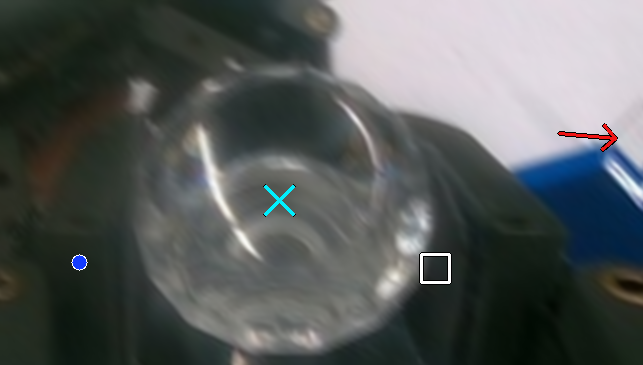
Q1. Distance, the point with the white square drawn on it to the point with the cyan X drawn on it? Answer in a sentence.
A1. The point with the cyan X drawn on it lies at a distance from the point with the white square drawn on it of about 2.1 cm.

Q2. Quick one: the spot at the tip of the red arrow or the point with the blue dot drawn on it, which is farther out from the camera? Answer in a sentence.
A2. Of the pair the point with the blue dot drawn on it and the spot at the tip of the red arrow, the one farther out is the spot at the tip of the red arrow.

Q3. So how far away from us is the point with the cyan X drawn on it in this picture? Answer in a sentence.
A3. Along the camera's viewing axis, the point with the cyan X drawn on it is 8.8 cm out.

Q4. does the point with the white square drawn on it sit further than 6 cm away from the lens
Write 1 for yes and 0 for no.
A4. 1

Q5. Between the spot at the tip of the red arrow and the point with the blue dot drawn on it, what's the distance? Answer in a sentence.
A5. Going straight from the spot at the tip of the red arrow to the point with the blue dot drawn on it covers 27.7 cm.

